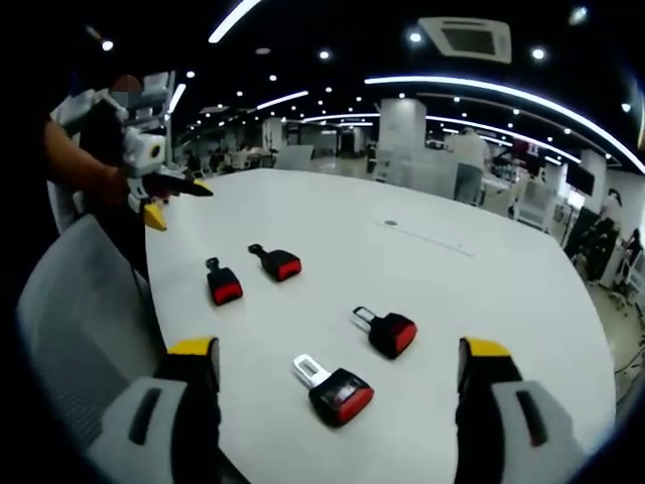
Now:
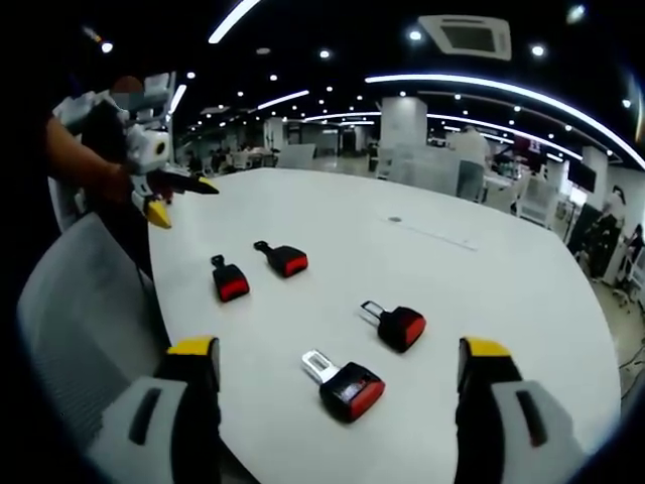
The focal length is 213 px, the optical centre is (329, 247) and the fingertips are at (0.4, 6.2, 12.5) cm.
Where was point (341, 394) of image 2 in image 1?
[330, 399]
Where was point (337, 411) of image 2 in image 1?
[325, 416]
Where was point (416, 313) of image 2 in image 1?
[408, 319]
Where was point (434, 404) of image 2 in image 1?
[425, 410]
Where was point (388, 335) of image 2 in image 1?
[379, 341]
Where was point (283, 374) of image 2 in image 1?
[275, 378]
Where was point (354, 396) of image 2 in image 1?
[343, 402]
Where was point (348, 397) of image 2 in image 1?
[337, 403]
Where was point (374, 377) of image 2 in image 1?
[362, 383]
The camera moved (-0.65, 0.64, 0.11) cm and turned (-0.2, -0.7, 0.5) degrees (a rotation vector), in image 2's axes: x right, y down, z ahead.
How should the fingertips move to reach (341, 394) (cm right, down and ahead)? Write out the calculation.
Same point in image 1: (330, 399)
Lens distortion: too large to triangulate
Depth by eye ≈ 15.0 cm
Right of the camera ≈ 1.0 cm
Down from the camera ≈ 12.4 cm
From the fingertips = (right, down, depth) − fingertips = (1.0, 12.4, 15.0) − (0.4, 6.2, 12.5) = (0.6, 6.2, 2.5) cm
Between the fingers? no
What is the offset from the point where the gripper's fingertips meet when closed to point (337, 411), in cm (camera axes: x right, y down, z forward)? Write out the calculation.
Same point in image 1: (325, 416)
Lens distortion: too large to triangulate
Depth by eye ≈ 15.0 cm
Right of the camera ≈ 0.7 cm
Down from the camera ≈ 14.7 cm
From the fingertips = (right, down, depth) − fingertips = (0.7, 14.7, 15.0) − (0.4, 6.2, 12.5) = (0.3, 8.5, 2.5) cm
Between the fingers? no
